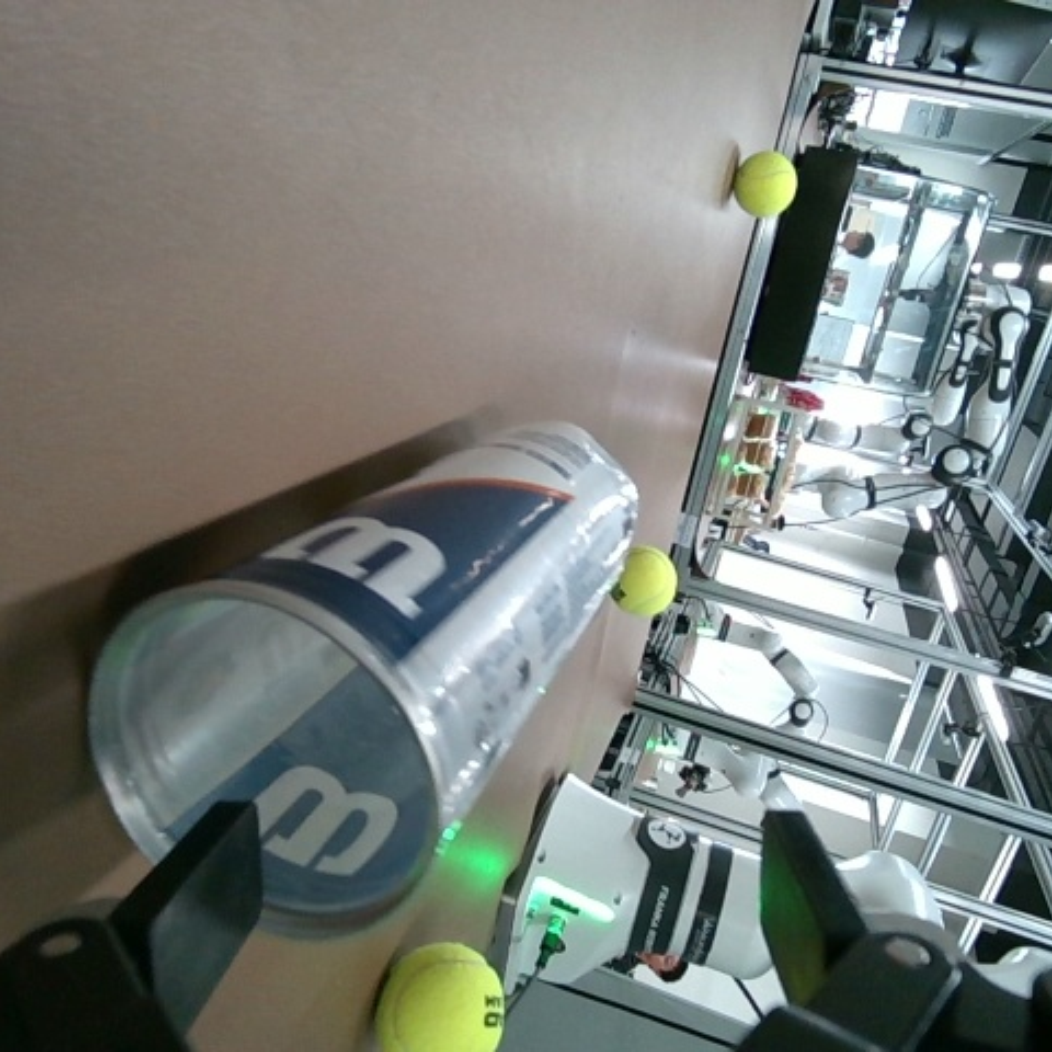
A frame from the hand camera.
The can near column 415, row 619 doesn't move. Which direction in the frame, up or down, does the ball near column 443, row 998 have to travel to reach it?
A. down B. up
Answer:
B
Is the width of the can near column 415, row 619 under 3 cm?
A. Yes B. No
Answer:
B
Is the can near column 415, row 619 at a larger or smaller distance from the camera than the ball near column 443, row 998? Select farther or closer.
A. closer B. farther
Answer:
A
